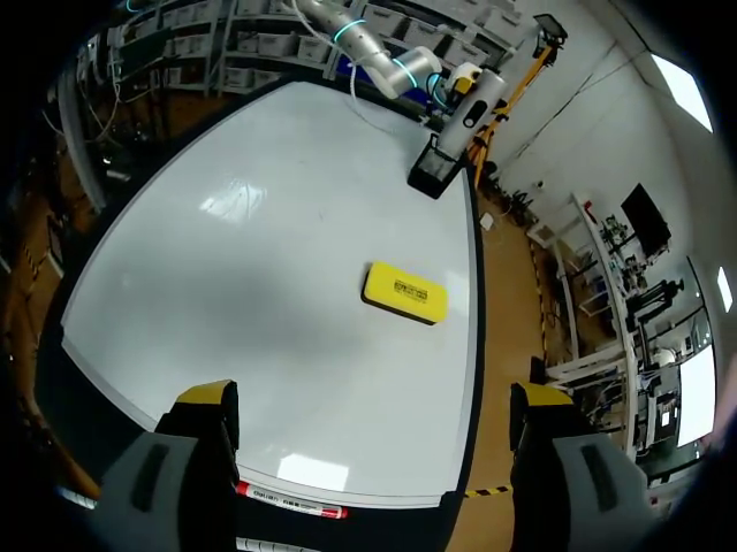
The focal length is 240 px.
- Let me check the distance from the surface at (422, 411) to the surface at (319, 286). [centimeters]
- 19.4 centimetres
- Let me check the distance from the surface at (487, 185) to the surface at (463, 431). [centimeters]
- 270.4 centimetres
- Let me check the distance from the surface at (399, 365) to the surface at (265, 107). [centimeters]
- 61.1 centimetres
